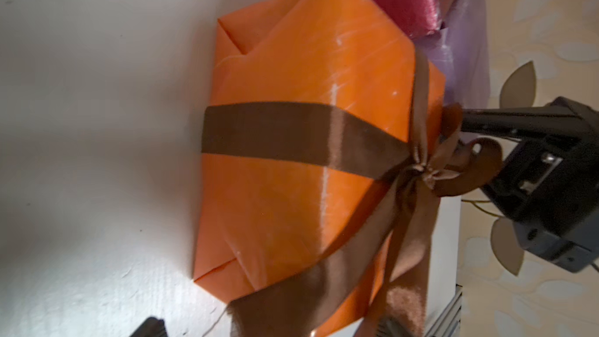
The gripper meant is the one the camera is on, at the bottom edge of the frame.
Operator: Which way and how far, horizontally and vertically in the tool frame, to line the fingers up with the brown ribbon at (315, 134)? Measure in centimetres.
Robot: right 1.6 centimetres, up 4.9 centimetres
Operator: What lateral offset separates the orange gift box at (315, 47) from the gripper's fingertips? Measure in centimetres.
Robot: right 1.6 centimetres
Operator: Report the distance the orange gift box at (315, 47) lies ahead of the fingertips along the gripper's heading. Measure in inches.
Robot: 2.1 inches
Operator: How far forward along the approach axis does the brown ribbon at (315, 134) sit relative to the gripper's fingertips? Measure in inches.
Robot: 1.5 inches
